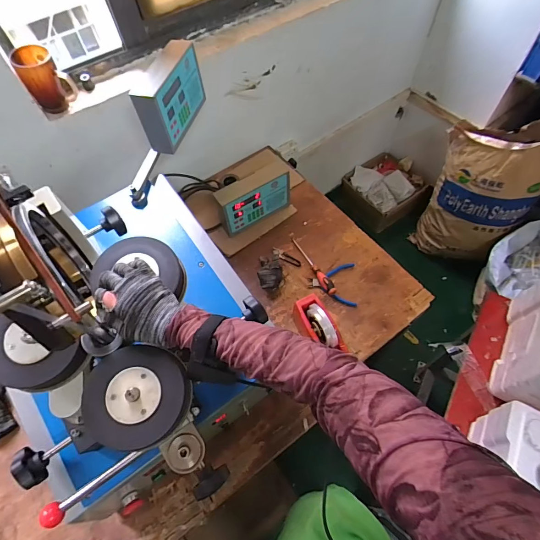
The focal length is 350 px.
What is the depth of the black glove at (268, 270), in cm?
98.6
